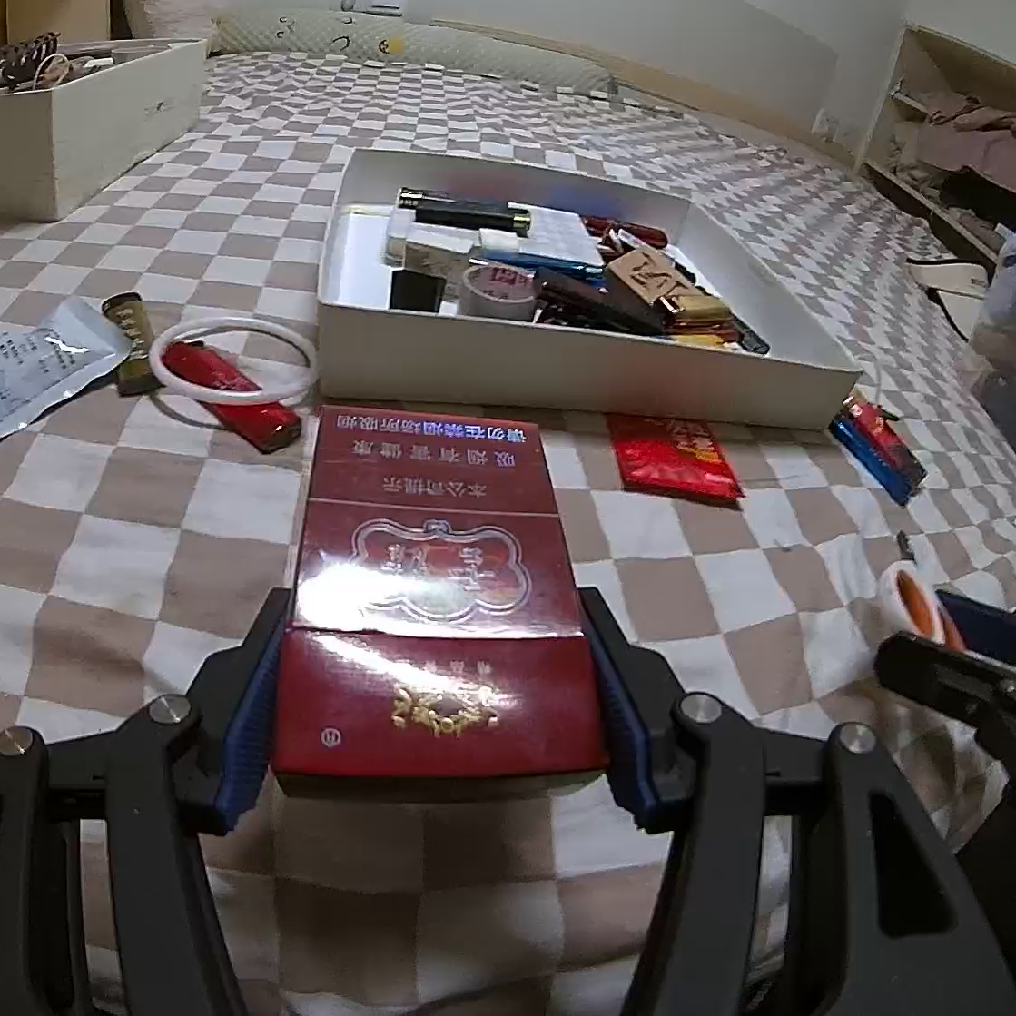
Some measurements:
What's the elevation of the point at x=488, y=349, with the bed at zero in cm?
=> 3.5 centimeters
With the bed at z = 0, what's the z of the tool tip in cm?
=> 4.3 centimeters
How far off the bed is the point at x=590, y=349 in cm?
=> 4.5 centimeters
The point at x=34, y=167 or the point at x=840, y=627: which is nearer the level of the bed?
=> the point at x=840, y=627
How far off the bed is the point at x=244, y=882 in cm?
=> 0.0 centimeters
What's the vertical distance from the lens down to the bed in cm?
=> 15.6 centimeters
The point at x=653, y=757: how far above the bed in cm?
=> 8.6 centimeters
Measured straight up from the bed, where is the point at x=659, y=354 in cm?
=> 4.9 centimeters
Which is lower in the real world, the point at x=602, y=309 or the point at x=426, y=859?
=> the point at x=426, y=859
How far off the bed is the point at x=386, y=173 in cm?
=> 3.5 centimeters
